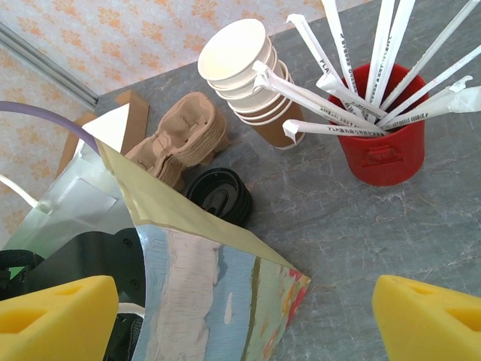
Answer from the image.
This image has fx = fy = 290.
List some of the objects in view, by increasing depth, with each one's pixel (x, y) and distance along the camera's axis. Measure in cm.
wrapped straw: [468, 100]; 17.4 cm
wrapped straw: [459, 85]; 18.3 cm
wrapped straw: [328, 83]; 21.7 cm
wrapped straw: [291, 128]; 24.5 cm
wrapped straw: [266, 78]; 26.4 cm
wrapped straw: [386, 11]; 27.8 cm
wrapped straw: [411, 100]; 28.2 cm
wrapped straw: [298, 21]; 29.3 cm
wrapped straw: [351, 80]; 31.8 cm
stacked paper cup: [226, 61]; 33.3 cm
black plastic cup lid: [219, 192]; 43.6 cm
cardboard box: [135, 126]; 63.5 cm

